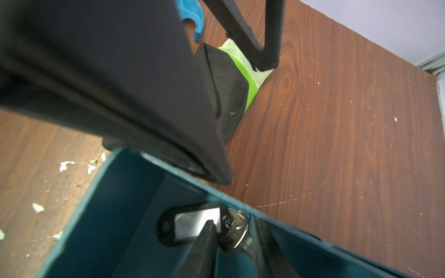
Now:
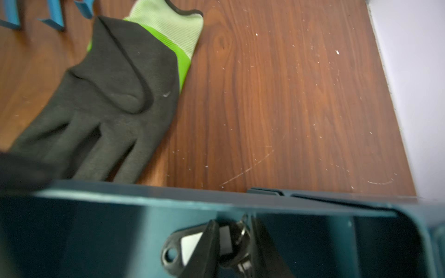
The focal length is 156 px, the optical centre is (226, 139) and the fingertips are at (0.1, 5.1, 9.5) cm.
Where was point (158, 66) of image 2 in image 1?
[232, 89]
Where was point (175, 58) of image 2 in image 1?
[247, 86]
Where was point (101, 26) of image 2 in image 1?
[203, 49]
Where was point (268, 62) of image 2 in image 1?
[323, 109]
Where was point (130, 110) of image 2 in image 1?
[204, 116]
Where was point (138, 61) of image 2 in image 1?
[218, 80]
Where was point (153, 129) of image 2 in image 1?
[215, 137]
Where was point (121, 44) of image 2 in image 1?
[210, 65]
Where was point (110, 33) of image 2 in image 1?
[207, 56]
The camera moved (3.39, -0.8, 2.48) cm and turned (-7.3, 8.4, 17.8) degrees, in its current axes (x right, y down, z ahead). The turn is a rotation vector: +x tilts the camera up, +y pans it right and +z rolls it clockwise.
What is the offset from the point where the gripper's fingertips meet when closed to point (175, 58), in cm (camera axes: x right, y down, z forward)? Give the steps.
Match in image 1: (247, 86)
Lens distortion: small
With the camera's turn undone = (247, 86) rotated by (7.3, -8.4, -17.8) degrees = (204, 62)
Parallax in x = 204 − 175 = 29 px
Pixels from centre = 204 − 226 = -22 px
Depth = (focal length × move right − pixels from centre × move ahead) ÷ parallax = (156 × 3.39 − (-22) × 2.48) ÷ 29 = (528.84 − (-54.56)) ÷ 29 = 583.4 ÷ 29 = 20.1 cm
Right of the camera ≈ -6.6 cm
Down from the camera ≈ -9.7 cm
Offset = (right, down, depth) − fingertips = (-6.6, -9.7, 20.1) − (0.1, 5.1, 9.5) = (-6.7, -14.8, 10.6) cm
Between the fingers? no
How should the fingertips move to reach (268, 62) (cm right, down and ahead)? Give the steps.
Match in image 1: (323, 109)
Lens distortion: small, but non-square pixels can throw off triangulation
Estimated depth ≈ 27.7 cm
Right of the camera ≈ 7.4 cm
Down from the camera ≈ -12.8 cm
Offset = (right, down, depth) − fingertips = (7.4, -12.8, 27.7) − (0.1, 5.1, 9.5) = (7.3, -17.9, 18.2) cm
Between the fingers? no
